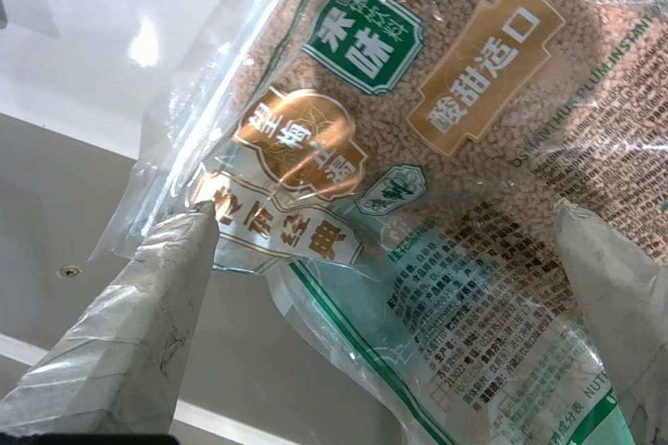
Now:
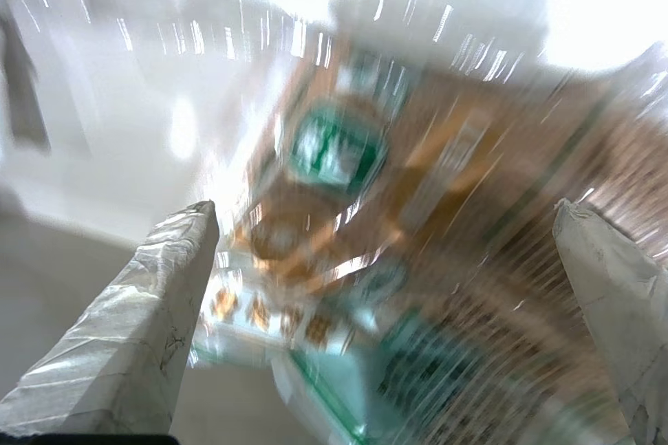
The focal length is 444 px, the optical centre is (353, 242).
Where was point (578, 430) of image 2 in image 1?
[582, 347]
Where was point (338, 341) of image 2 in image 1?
[347, 251]
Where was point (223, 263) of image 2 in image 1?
[223, 162]
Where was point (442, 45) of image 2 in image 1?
out of view
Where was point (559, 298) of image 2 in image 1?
hidden
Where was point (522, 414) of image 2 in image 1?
[527, 332]
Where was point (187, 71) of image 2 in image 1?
out of view
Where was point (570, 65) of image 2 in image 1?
out of view
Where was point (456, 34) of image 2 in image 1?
out of view
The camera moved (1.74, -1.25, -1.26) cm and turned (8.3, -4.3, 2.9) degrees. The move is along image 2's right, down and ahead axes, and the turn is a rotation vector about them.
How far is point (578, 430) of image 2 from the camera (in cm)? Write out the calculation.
Match in image 1: (582, 347)
Lens distortion: small
Without the rotation = (582, 347) rotated by (-8.3, 4.3, -2.9) degrees = (645, 410)
Parallax in x = 645 − 578 = 67 px
Pixels from centre = 645 − 353 = 292 px
Depth = (focal length × move right − pixels from centre × move ahead) ÷ parallax = (444 × 1.74 − 292 × (-1.26)) ÷ 67 = (772.56 − (-367.92)) ÷ 67 = 1140.48 ÷ 67 = 17.0 cm
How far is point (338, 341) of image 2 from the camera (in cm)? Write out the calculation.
Match in image 1: (347, 251)
Lens distortion: small
Without the rotation = (347, 251) rotated by (-8.3, 4.3, -2.9) degrees = (383, 316)
Parallax in x = 383 − 338 = 45 px
Pixels from centre = 383 − 353 = 30 px
Depth = (focal length × move right − pixels from centre × move ahead) ÷ parallax = (444 × 1.74 − 30 × (-1.26)) ÷ 45 = (772.56 − (-37.8)) ÷ 45 = 810.36 ÷ 45 = 18.0 cm
